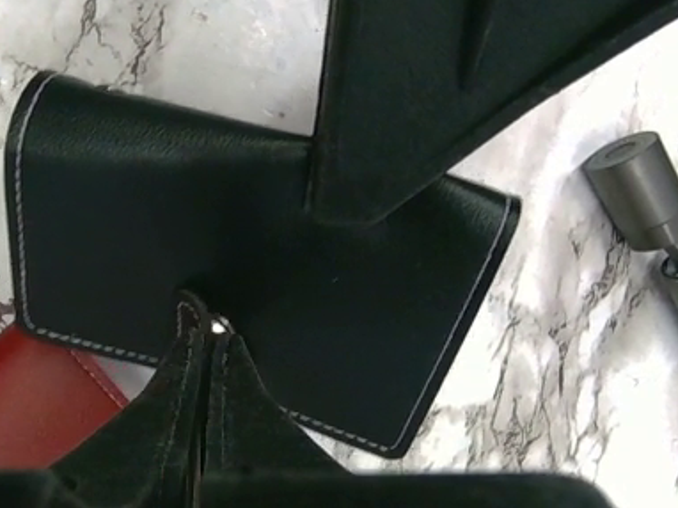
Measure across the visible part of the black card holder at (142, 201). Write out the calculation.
True span ≈ 10.3 cm
Edge pixels: (6, 179), (465, 332)
Apparent span = √((465 - 6)² + (332 - 179)²) = 484 px
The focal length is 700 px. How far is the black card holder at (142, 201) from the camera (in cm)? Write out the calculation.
Distance from the camera = focal length × true span / apparent span = 700 × 10.3 / 484 = 14.9 cm
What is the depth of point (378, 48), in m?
0.11
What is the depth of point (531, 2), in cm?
10.8
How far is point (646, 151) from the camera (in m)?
0.26
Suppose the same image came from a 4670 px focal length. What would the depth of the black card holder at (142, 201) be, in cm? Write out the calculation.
Distance from the camera = focal length × true span / apparent span = 4670 × 10.3 / 484 = 99.4 cm
